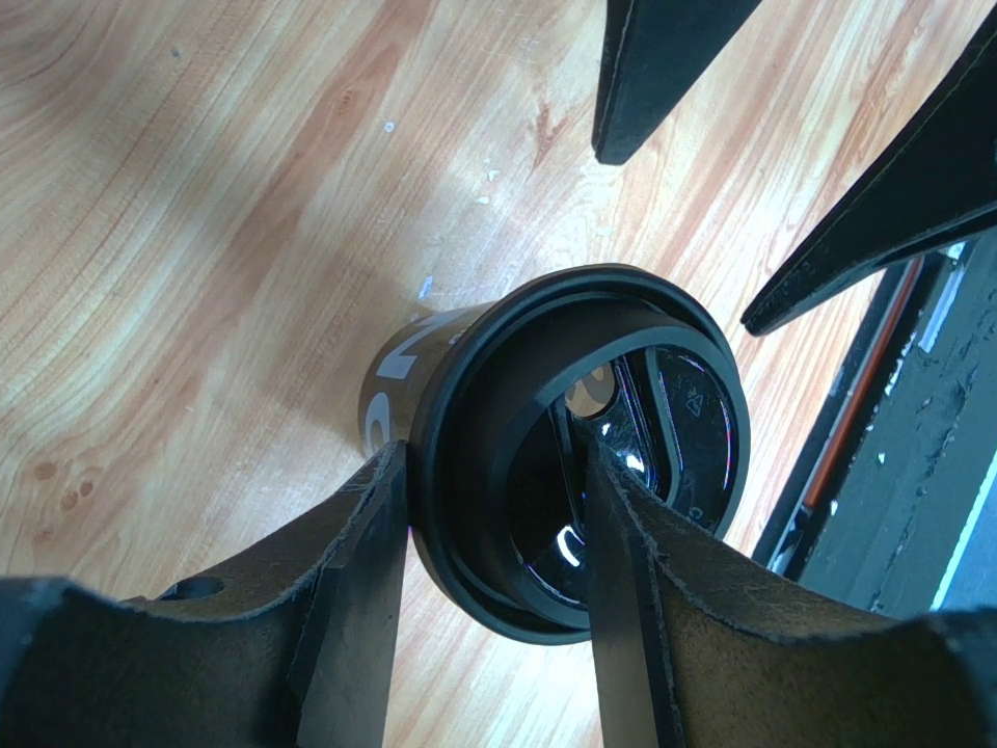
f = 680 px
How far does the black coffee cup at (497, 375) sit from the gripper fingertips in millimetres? The distance from the fingertips to the black coffee cup at (497, 375) is 23 mm.
